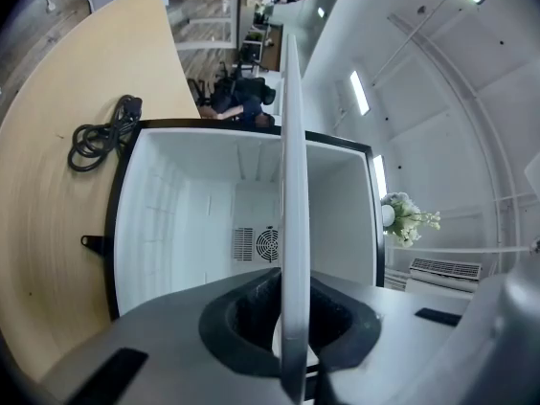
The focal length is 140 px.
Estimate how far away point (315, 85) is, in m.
3.788
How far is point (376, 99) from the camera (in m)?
2.490
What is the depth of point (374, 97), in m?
2.487
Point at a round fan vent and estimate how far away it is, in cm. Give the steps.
Position in the image: (267, 239)
Endpoints: (266, 230), (267, 261)
Apparent span = √((267 − 266)² + (261 − 230)²) = 31 px
Real span ≈ 8.3 cm
Depth = focal length × real span ÷ apparent span = 140 × 8.3 ÷ 31 = 37.5 cm
